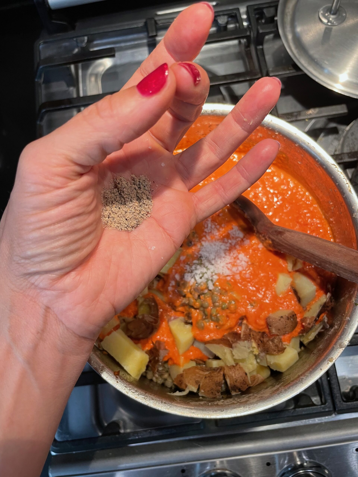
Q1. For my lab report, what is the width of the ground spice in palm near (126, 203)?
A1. 2.8 cm.

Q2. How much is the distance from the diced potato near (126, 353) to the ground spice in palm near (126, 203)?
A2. 9.2 cm.

